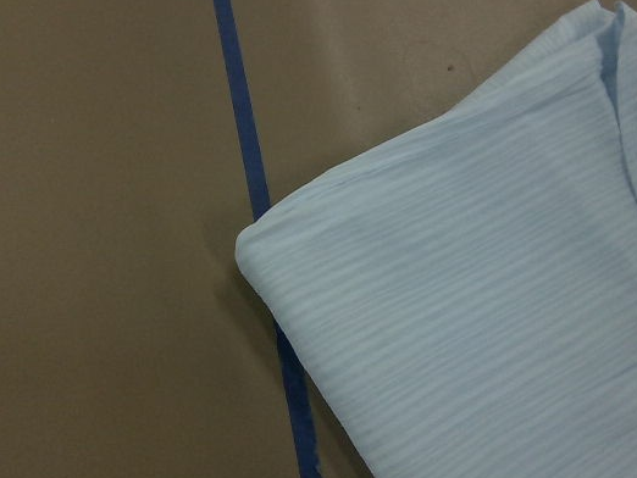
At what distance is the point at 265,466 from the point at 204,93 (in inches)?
7.67

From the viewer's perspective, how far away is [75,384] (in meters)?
0.26

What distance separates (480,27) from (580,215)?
12.5cm

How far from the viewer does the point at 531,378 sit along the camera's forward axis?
0.892 feet

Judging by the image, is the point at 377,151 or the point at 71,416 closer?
the point at 71,416

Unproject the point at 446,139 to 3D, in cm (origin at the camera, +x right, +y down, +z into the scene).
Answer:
(6.9, -5.4, 30.8)

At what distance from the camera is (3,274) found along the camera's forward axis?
275 mm

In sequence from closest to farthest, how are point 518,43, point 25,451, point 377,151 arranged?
point 25,451 < point 377,151 < point 518,43

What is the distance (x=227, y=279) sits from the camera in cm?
28.0

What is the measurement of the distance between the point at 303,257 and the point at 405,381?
76 millimetres

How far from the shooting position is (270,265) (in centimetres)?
27.0

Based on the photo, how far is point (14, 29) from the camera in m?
0.32

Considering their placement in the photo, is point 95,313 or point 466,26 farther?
point 466,26

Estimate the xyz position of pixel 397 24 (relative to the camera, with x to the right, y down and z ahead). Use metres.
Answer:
(0.046, -0.125, 0.331)

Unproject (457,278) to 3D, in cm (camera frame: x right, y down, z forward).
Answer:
(6.9, 2.0, 28.5)

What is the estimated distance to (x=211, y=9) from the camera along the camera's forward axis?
328 millimetres

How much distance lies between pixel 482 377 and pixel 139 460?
0.532 feet

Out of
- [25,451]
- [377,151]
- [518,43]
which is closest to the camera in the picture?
[25,451]

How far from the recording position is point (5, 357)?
26.4 cm

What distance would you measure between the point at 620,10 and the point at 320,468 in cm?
30.6

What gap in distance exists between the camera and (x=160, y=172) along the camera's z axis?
29.6cm

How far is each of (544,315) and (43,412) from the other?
242 millimetres

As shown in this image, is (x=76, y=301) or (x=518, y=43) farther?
(x=518, y=43)
